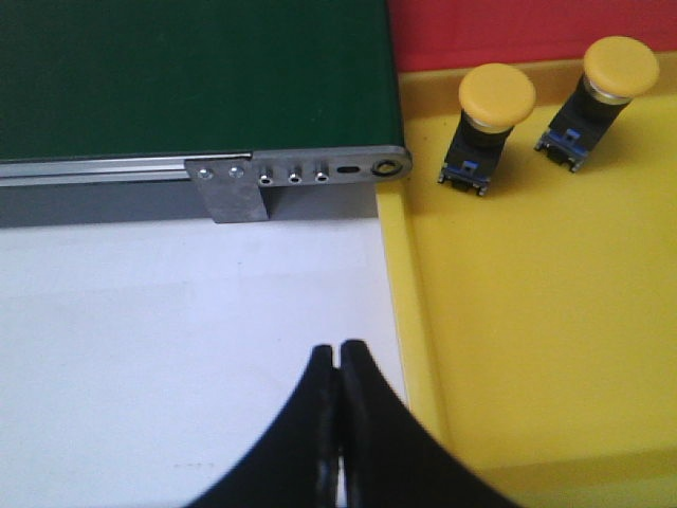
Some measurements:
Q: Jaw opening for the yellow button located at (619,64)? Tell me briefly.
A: Around 36 millimetres across.
